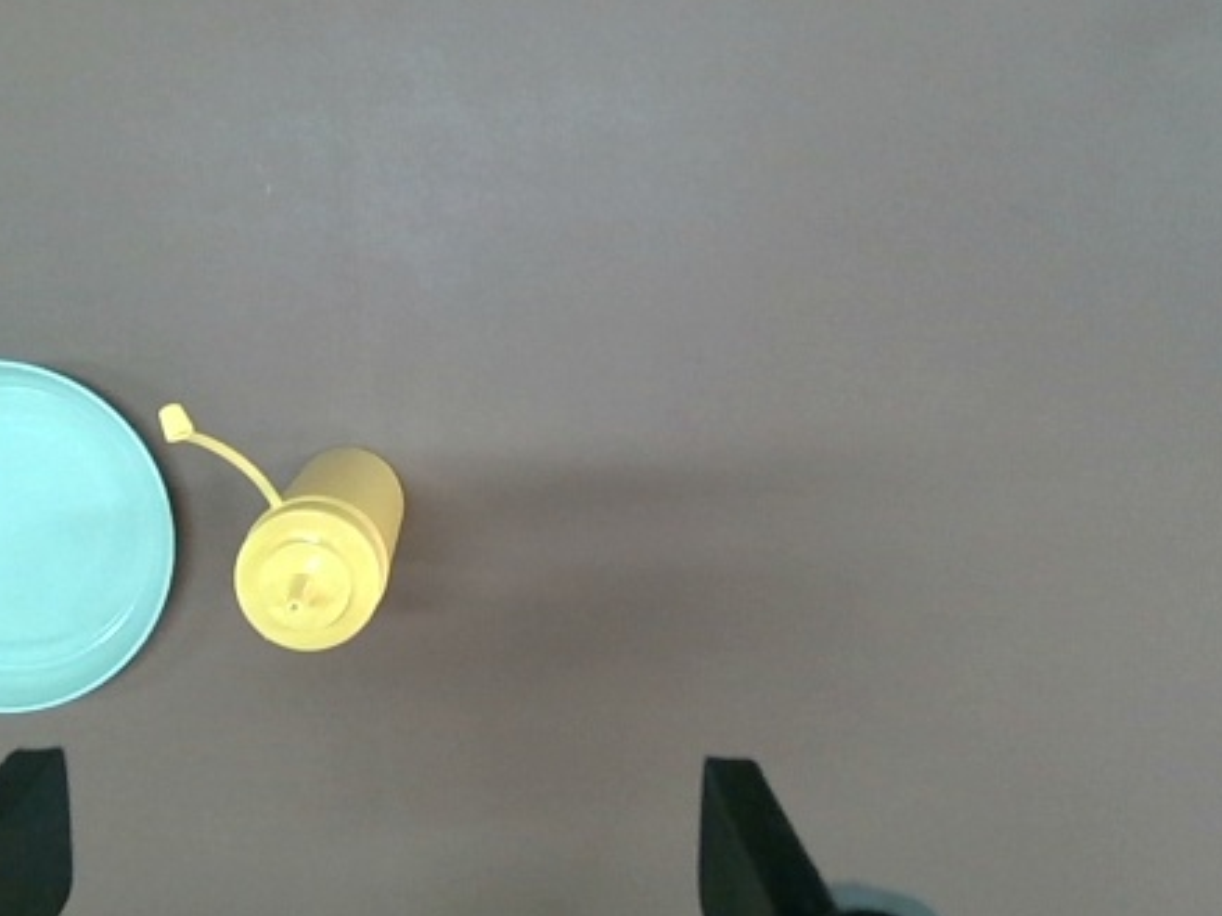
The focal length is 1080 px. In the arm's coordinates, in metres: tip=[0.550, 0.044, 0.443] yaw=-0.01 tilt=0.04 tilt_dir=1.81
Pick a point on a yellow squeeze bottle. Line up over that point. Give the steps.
Yellow squeeze bottle: at (313, 566)
Going straight down, the gripper lands at: (448, 440)
Error right in the picture ≈ -0.053 m
Error up in the picture ≈ -0.032 m
Picture right, in the arm's axes = (cos(yaw), sin(yaw)) = (cos(-0.01), sin(-0.01)) = (1.000, -0.010)
Picture up, in the arm's axes = (-sin(yaw), cos(yaw)) = (0.010, 1.000)
Move = error right × picture right + error up × picture up = -0.053 × (1.000, -0.010) + (-0.032) × (0.010, 1.000) = (-0.053, -0.031) m
Goal = tip + move = (0.550, 0.044) + (-0.053, -0.031) = (0.497, 0.013) m
Length of the move = √((-0.053)² + (-0.031)²) = 0.061 m
Lined up before the move (within 0.02 m)? 0.061 ≥ 0.02, so no
